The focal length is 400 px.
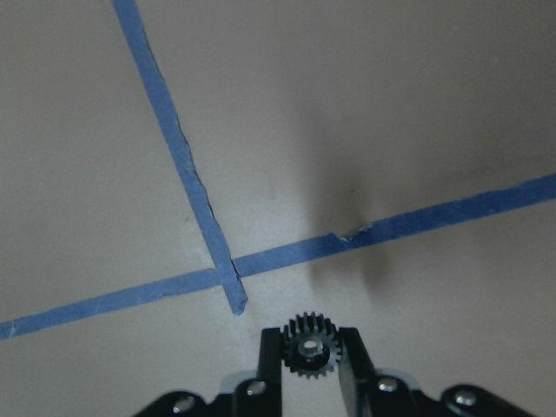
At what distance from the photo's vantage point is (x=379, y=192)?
0.169 metres

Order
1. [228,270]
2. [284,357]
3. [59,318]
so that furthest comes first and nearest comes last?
[59,318], [228,270], [284,357]

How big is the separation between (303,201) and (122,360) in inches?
5.39

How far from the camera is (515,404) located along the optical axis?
18.1 centimetres

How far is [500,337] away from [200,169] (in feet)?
0.495

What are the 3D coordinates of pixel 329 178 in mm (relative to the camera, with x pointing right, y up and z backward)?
(21, 13, -172)

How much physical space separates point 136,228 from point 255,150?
0.237 feet

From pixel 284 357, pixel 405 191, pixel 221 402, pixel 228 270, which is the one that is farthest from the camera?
pixel 228 270

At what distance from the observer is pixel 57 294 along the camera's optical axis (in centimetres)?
21.9

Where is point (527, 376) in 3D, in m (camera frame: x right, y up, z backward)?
(0.109, -0.074, -0.177)

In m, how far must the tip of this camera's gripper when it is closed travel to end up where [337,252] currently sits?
0.045

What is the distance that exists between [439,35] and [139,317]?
190mm

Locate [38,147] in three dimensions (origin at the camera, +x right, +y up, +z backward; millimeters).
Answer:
(-118, 30, -197)

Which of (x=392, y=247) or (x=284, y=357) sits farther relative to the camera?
(x=392, y=247)

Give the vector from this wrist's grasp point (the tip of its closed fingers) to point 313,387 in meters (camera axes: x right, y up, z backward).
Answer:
(0.005, -0.032, -0.041)

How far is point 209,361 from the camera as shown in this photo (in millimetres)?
209

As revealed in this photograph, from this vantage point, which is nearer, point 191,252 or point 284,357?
point 284,357

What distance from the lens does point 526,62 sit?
5.75 inches

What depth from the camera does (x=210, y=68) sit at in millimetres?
170

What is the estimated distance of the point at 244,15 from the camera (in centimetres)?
16.1

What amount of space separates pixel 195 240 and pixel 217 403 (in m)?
0.090

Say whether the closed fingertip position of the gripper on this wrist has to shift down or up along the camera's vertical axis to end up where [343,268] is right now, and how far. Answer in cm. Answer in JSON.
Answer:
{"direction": "up", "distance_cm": 3.1}

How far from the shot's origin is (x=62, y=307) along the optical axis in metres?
0.220

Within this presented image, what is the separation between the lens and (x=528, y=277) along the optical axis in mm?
166

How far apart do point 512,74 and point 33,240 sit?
23.4 centimetres

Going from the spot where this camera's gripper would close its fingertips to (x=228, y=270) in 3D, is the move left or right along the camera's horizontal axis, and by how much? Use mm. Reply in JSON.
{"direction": "left", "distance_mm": 36}

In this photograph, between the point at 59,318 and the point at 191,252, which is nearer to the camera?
the point at 191,252
